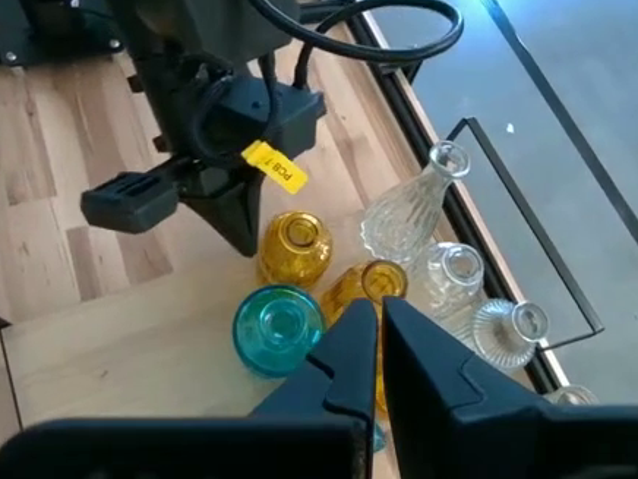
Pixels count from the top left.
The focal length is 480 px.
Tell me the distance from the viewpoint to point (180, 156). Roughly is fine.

The depth is 31cm.

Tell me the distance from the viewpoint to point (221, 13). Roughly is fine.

The depth is 21cm.

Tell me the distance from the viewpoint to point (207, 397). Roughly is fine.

The depth is 40cm.

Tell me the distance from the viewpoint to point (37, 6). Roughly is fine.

The depth is 50cm.

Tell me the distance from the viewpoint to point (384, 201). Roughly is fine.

The depth is 44cm.

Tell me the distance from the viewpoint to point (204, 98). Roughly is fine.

The depth is 28cm.

